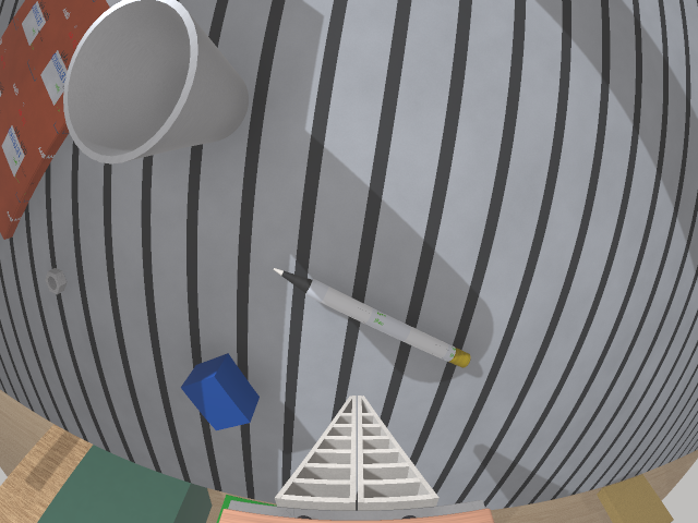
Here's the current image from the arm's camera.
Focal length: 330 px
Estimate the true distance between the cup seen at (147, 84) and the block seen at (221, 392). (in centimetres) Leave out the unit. 19.8
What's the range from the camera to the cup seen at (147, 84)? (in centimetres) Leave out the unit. 13.7
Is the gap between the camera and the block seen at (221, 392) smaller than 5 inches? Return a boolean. false
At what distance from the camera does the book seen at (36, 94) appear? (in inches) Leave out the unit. 6.1
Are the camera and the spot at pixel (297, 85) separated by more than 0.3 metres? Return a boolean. false
